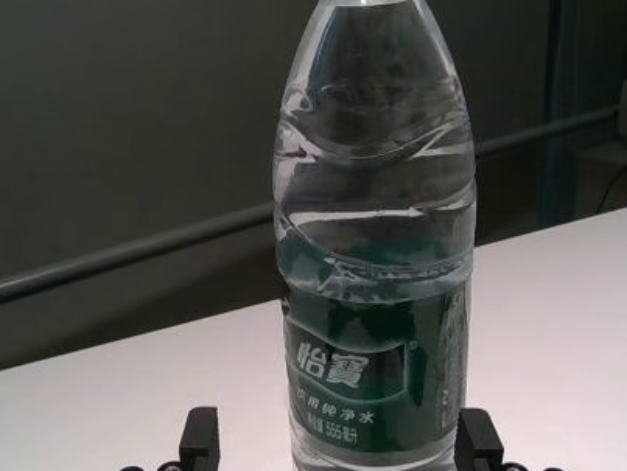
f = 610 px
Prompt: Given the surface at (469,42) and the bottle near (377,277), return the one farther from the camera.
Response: The surface at (469,42).

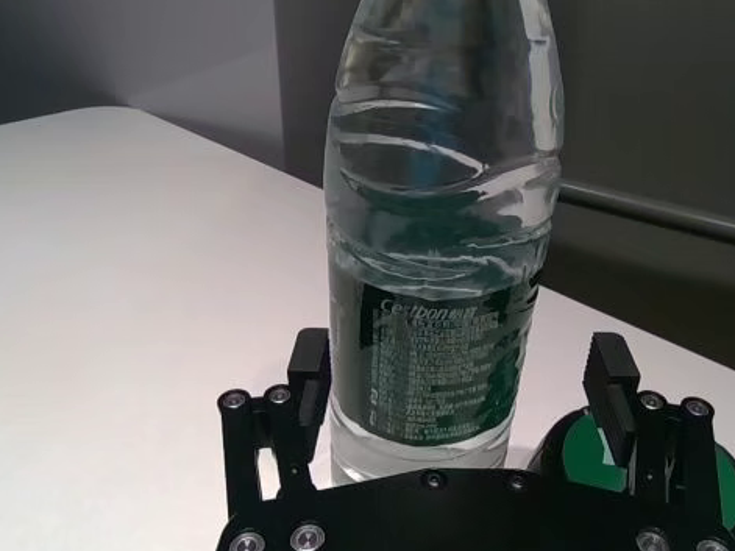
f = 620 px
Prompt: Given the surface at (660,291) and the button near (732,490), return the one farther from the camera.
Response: The surface at (660,291).

